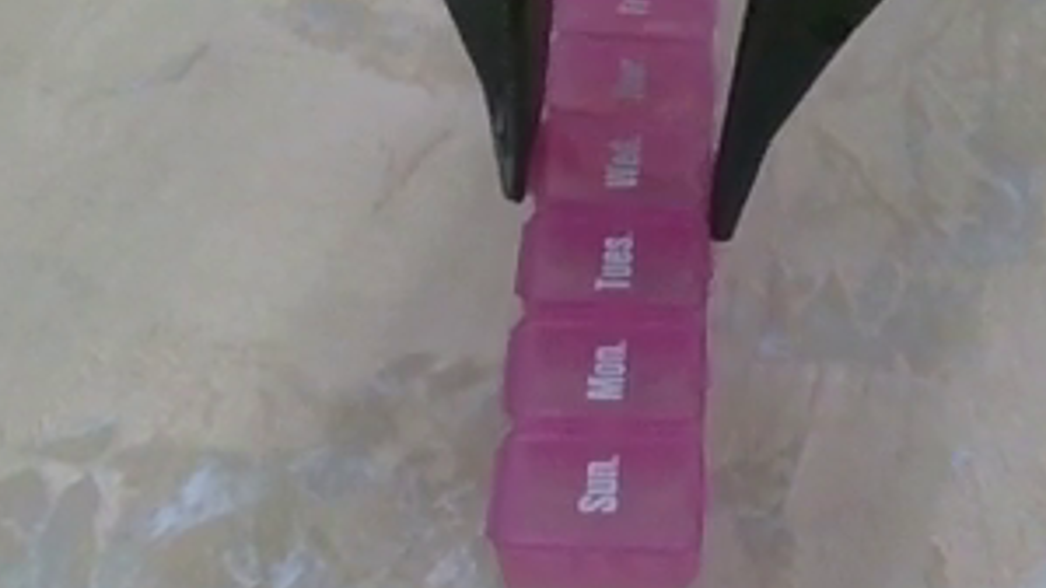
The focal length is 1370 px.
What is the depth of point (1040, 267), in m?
0.354
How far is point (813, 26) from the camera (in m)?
0.234
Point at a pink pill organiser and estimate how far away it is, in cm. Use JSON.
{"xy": [599, 463], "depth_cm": 25.1}
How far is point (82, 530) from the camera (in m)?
0.323
